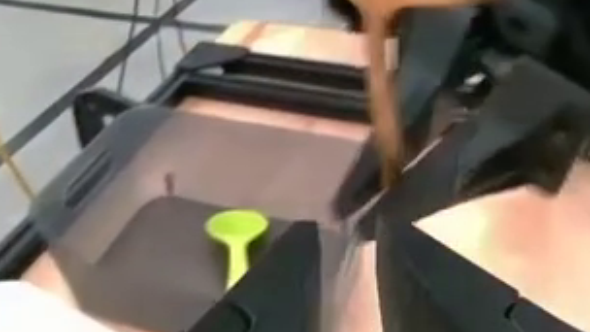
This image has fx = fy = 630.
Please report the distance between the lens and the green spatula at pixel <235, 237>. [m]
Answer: 0.429 meters
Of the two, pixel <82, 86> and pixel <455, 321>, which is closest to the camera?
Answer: pixel <455, 321>
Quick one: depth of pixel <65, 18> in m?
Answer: 2.774 meters
